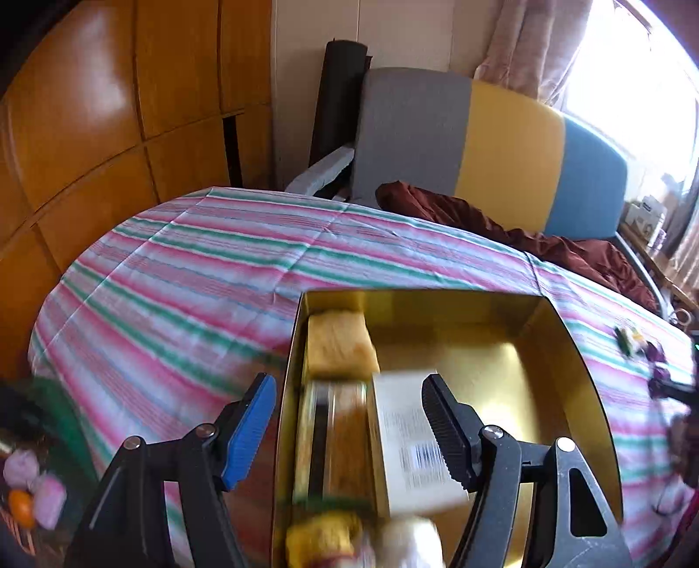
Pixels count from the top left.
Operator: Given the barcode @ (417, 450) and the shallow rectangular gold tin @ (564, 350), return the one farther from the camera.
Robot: shallow rectangular gold tin
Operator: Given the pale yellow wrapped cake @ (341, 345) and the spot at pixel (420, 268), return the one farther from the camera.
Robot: spot at pixel (420, 268)
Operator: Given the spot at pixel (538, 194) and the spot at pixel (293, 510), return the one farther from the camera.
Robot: spot at pixel (538, 194)
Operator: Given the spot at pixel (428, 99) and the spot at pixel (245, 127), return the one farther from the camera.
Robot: spot at pixel (245, 127)
